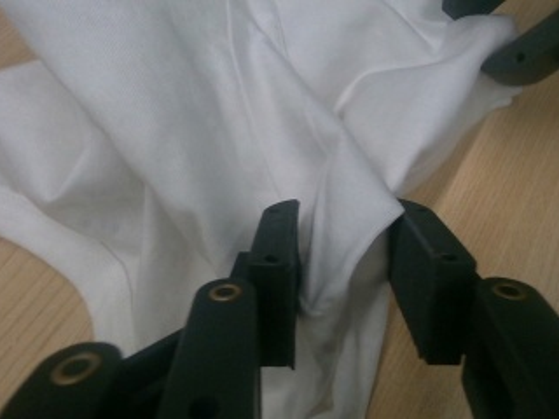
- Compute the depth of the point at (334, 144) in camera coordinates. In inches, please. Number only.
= 4.1
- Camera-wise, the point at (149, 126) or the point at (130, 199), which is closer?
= point at (149, 126)
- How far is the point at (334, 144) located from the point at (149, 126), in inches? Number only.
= 1.9
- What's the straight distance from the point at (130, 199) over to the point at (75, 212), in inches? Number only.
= 0.8
